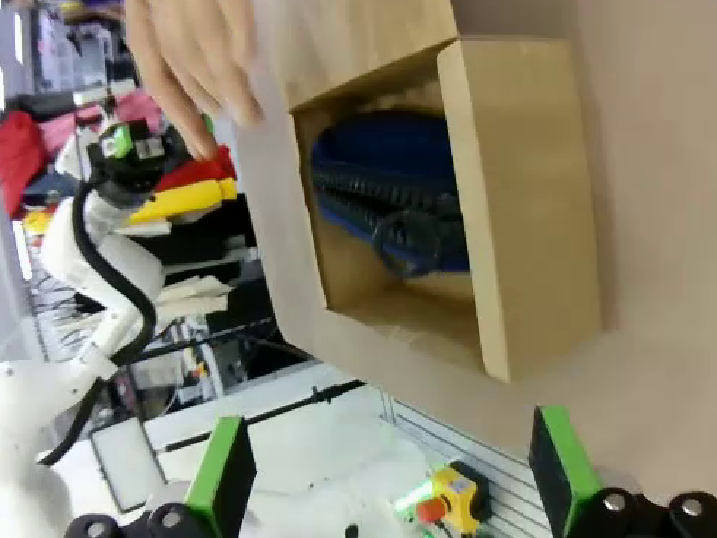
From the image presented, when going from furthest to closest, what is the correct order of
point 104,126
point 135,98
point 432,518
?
1. point 135,98
2. point 432,518
3. point 104,126

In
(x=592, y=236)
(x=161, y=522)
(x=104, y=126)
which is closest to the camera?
(x=161, y=522)

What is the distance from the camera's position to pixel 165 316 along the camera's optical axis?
1.81 meters

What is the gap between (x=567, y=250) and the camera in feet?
0.91

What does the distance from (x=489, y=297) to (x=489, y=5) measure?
198mm

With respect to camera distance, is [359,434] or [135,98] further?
[135,98]

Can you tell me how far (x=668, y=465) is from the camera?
275 millimetres

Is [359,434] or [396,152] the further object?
[359,434]

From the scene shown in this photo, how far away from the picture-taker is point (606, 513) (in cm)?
8.8

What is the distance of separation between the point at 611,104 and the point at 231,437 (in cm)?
25.3

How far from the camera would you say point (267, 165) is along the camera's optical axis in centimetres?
78.3

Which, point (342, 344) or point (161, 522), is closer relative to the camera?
point (161, 522)

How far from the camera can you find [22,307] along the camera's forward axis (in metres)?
5.52

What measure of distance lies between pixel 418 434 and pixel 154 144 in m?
0.61

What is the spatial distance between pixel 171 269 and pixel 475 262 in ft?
5.59

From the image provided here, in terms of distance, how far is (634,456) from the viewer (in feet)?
0.98

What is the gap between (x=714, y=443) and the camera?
9.52 inches

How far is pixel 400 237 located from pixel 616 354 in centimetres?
15.4

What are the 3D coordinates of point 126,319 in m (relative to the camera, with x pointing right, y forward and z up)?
(-0.309, 0.655, -0.066)

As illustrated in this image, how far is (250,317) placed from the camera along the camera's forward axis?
2719 millimetres

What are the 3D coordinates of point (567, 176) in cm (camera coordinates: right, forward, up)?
(11.4, 27.2, 5.1)

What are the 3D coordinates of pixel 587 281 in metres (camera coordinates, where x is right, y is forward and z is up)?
(0.134, 0.290, -0.007)

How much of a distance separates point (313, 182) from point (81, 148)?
1.140 feet
